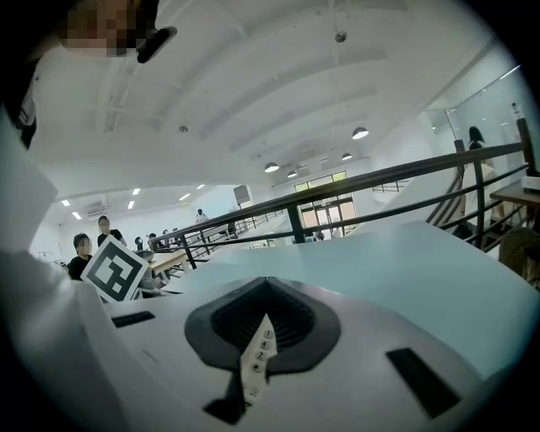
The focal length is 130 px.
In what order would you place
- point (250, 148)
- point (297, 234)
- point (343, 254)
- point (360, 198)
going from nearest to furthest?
point (343, 254), point (297, 234), point (250, 148), point (360, 198)

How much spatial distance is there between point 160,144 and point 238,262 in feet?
13.50

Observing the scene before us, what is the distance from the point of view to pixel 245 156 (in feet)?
18.05

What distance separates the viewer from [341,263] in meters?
0.40

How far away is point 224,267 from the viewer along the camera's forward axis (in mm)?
642

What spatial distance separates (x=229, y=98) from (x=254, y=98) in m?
0.64

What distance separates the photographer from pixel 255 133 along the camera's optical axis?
164.62 inches

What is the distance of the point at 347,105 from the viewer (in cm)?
300.0

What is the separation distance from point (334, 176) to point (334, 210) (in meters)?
1.98

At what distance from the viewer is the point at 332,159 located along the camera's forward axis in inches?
237.62

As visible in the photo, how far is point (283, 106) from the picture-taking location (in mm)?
3129

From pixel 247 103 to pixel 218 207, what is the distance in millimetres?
4590

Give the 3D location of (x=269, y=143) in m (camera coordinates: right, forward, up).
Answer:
(-0.005, 4.875, 2.931)

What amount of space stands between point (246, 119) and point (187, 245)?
12.816 ft

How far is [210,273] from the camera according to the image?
0.60 metres

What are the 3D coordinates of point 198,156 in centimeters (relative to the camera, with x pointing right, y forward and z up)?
(-241.1, 378.7, 194.5)

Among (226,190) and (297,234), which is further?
(226,190)

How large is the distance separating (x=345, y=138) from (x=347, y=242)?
6.60 meters

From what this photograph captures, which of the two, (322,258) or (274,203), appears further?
(274,203)

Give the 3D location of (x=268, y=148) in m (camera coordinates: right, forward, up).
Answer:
(-0.042, 5.233, 2.890)

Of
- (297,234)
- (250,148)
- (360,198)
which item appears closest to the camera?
(297,234)

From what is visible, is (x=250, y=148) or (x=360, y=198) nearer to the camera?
(x=250, y=148)

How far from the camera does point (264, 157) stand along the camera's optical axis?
19.263 ft
